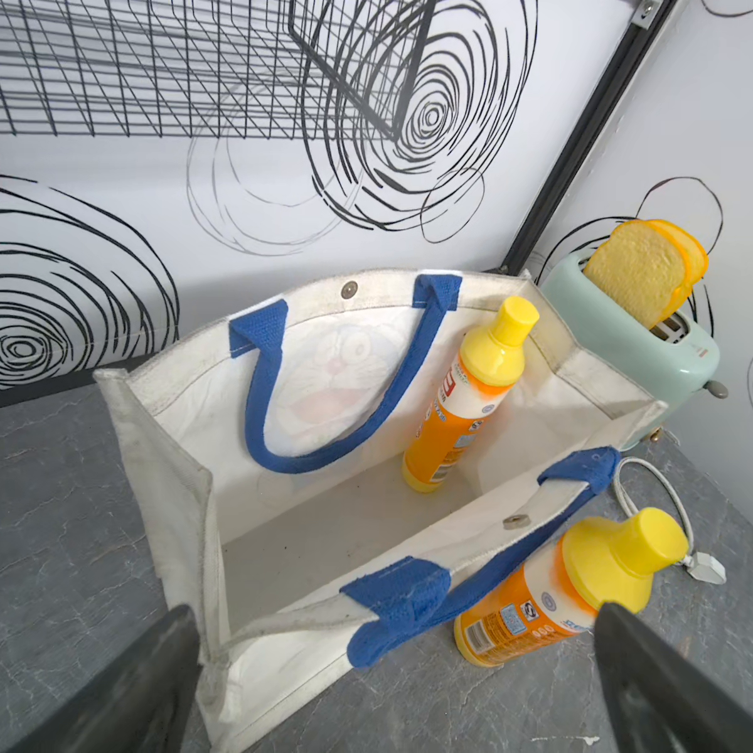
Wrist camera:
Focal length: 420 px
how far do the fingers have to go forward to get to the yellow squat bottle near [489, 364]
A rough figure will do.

23 cm ahead.

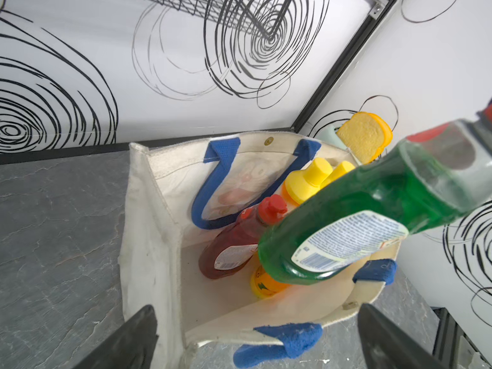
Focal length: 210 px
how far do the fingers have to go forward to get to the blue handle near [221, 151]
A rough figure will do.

14 cm ahead.

